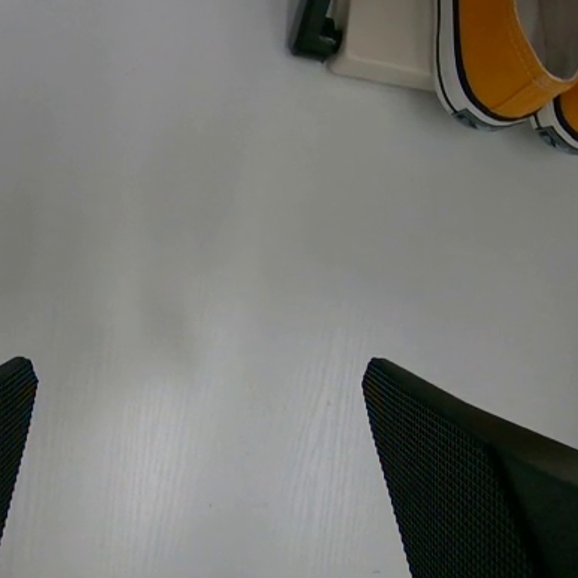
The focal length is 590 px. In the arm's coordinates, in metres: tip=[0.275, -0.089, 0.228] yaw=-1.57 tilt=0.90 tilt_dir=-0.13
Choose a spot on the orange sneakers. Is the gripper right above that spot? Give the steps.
Orange sneakers: pixel (547, 33)
Where the gripper would land: (144, 340)
Offset right in the picture ≈ 0.220 m
Offset up in the picture ≈ 0.175 m
Picture right, in the arm's axes = (cos(yaw), sin(yaw)) = (cos(-1.57), sin(-1.57)) = (0.001, -1.000)
Picture up, in the arm's axes = (-sin(yaw), cos(yaw)) = (1.000, 0.001)
Move = offset right · picture right + offset up · picture up = 0.220 · (0.001, -1.000) + 0.175 · (1.000, 0.001) = (0.175, -0.220) m
Goal = tip + move = (0.275, -0.089) + (0.175, -0.220) = (0.450, -0.309) m
Distance to move = √(0.175² + (-0.220)²) = 0.281 m
Lined up (within 0.02 m)? 0.281 ≥ 0.02, so no
